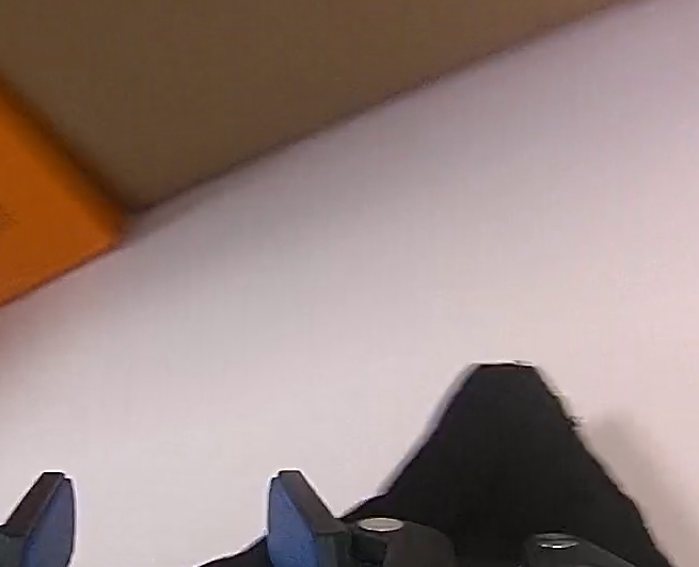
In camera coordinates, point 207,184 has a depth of 323 millimeters.
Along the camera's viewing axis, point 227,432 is 217 millimeters out.
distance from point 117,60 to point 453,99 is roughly 129 millimeters
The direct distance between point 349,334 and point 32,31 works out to 176 millimeters.
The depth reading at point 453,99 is 270 millimeters.
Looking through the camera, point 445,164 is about 248 millimeters away.
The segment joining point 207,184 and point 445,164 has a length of 117 millimeters.
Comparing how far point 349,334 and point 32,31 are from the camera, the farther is point 32,31.
